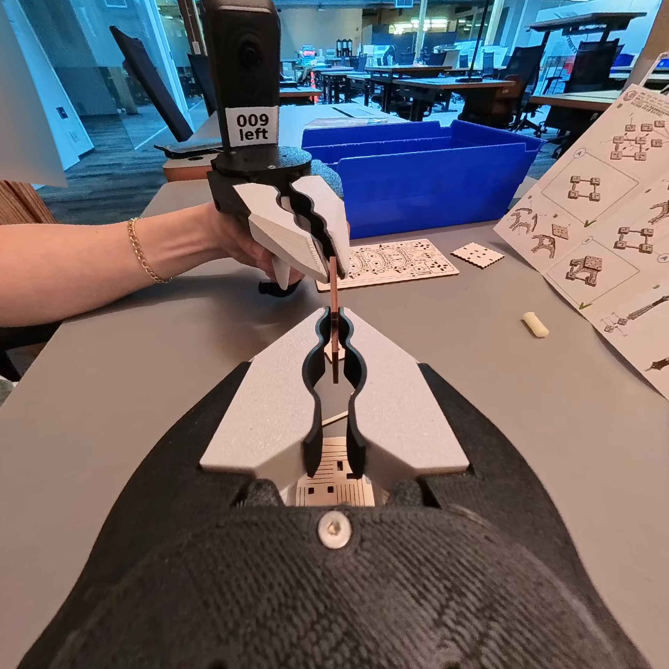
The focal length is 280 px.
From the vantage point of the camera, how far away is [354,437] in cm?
7.1

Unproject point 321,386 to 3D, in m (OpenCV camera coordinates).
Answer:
(-0.010, 0.040, 0.217)

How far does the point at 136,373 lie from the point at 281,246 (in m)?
0.170

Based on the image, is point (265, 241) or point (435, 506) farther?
point (265, 241)

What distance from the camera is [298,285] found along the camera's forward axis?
316 millimetres

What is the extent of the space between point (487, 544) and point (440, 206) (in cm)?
42.4

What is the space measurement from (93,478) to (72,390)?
0.283ft

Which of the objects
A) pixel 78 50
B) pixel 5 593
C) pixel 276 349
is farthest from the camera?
pixel 78 50

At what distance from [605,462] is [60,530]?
316 mm

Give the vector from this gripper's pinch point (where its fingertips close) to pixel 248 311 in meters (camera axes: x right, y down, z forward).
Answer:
(-0.087, -0.009, 0.132)

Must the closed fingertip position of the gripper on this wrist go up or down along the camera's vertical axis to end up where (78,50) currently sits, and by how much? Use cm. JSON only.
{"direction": "up", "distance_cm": 365.7}

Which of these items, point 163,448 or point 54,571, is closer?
point 163,448

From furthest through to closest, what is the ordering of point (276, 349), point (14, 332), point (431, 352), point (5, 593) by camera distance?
point (14, 332)
point (431, 352)
point (5, 593)
point (276, 349)

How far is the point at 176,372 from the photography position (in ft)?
0.752

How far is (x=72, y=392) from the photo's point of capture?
0.709ft

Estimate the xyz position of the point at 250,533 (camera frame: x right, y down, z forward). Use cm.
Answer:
(-1.5, 3.5, 4.9)

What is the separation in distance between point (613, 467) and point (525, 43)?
290.30 inches

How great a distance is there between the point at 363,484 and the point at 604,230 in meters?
0.337

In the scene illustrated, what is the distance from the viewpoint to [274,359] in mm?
95

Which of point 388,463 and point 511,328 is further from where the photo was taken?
point 511,328

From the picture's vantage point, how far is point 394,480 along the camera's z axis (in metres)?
0.068

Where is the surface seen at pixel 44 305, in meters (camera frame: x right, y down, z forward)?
(-0.275, -0.028, 0.266)

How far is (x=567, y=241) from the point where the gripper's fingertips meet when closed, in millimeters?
312

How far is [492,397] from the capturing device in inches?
8.17

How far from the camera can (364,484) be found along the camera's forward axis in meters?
0.163

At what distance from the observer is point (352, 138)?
486 mm

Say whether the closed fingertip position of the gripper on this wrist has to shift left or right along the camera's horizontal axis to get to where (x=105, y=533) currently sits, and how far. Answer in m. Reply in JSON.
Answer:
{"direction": "left", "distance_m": 0.044}
